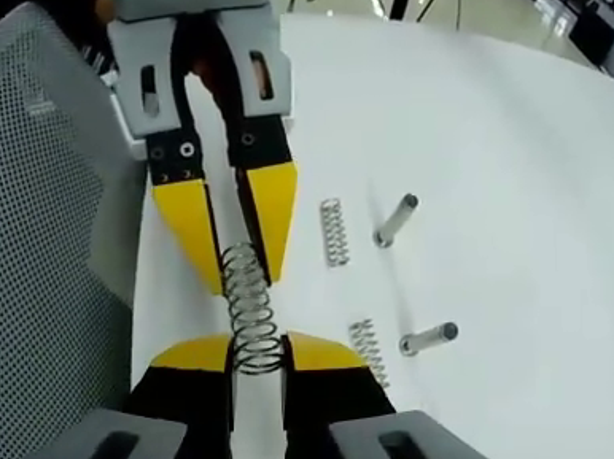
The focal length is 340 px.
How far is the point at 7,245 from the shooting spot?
13.8cm

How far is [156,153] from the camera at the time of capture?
0.12 m

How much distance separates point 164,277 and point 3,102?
166 mm

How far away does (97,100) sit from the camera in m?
0.22

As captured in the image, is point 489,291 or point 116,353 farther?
point 489,291

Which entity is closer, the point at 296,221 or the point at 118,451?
the point at 118,451

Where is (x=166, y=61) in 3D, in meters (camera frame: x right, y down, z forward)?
(-0.058, -0.071, 0.120)

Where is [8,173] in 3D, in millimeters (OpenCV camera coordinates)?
(-175, -28, 140)

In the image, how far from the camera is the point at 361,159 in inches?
11.90

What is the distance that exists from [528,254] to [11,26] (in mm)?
458

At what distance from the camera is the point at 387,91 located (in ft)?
1.17

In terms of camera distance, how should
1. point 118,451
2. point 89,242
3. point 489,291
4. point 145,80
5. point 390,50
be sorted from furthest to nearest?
point 390,50
point 489,291
point 89,242
point 145,80
point 118,451

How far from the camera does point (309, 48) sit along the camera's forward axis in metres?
0.38

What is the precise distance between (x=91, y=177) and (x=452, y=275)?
29.5 cm

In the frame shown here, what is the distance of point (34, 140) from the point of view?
158 mm

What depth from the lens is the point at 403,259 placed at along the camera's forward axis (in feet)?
0.85

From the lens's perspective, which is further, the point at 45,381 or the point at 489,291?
the point at 489,291

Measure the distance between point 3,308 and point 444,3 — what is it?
3108 mm

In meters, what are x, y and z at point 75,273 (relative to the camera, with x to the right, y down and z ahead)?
(-0.156, 0.036, 0.191)

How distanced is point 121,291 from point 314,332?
15.3cm

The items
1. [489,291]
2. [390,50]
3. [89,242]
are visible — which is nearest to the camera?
[89,242]

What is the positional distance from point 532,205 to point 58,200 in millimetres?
434

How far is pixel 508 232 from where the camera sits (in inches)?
11.30
